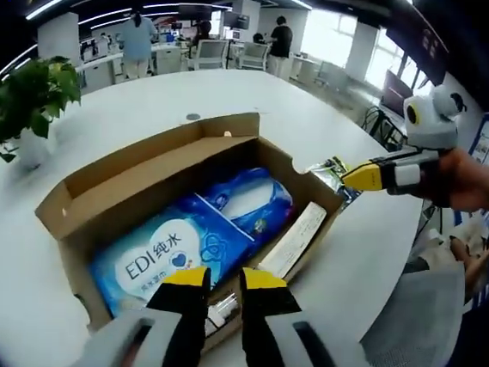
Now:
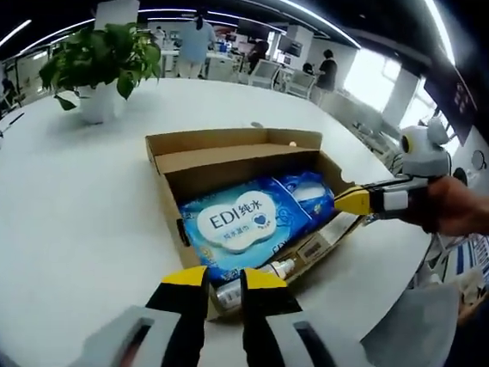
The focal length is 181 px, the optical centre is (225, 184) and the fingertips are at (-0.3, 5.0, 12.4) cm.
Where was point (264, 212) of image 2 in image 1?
[183, 248]
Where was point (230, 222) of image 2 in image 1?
[146, 269]
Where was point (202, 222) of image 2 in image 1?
[119, 272]
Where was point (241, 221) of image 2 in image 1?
[157, 266]
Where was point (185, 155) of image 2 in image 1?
[99, 190]
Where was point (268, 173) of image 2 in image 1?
[190, 188]
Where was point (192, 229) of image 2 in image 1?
[111, 282]
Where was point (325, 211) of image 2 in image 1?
[273, 223]
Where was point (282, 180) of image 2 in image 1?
[209, 194]
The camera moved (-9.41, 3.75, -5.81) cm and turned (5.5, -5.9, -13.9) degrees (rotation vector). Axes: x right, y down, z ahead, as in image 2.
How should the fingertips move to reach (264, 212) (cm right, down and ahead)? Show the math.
Same point in image 1: (183, 248)
Lens distortion: small
With the camera's turn undone = (183, 248) rotated by (-5.5, 5.9, 13.9) degrees = (185, 256)
Shift in x = 185 - 264 = -79 px
Pixels from centre = 185 - 225 = -40 px
Depth = (focal length * move right - pixels from centre * move ahead) / shift = (181 * (-9.41) - (-40) * (-5.81)) / (-79) = (-1703.21 - 232.4) / (-79) = -1935.61 / (-79) = 24.5 cm
Right of the camera = (x - centre x) * depth / focal length = (264 - 225) * 24.5 / 181 = 5.3 cm
Down from the camera = (y - centre y) * depth / focal length = (212 - 184) * 24.5 / 181 = 3.8 cm
Offset = (right, down, depth) - fingertips = (5.3, 3.8, 24.5) - (-0.3, 5.0, 12.4) = (5.6, -1.2, 12.1) cm
If I closed now, would that point be between the fingertips? no
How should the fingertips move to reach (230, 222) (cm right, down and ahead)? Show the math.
Same point in image 1: (146, 269)
Lens distortion: too large to triangulate
Depth by eye ~ 22.2 cm
Right of the camera = (x - centre x) * depth / focal length = (230 - 225) * 22.2 / 181 = 0.6 cm
Down from the camera = (y - centre y) * depth / focal length = (222 - 184) * 22.2 / 181 = 4.7 cm
Offset = (right, down, depth) - fingertips = (0.6, 4.7, 22.2) - (-0.3, 5.0, 12.4) = (0.9, -0.3, 9.8) cm
If I closed now, would that point be between the fingertips? no
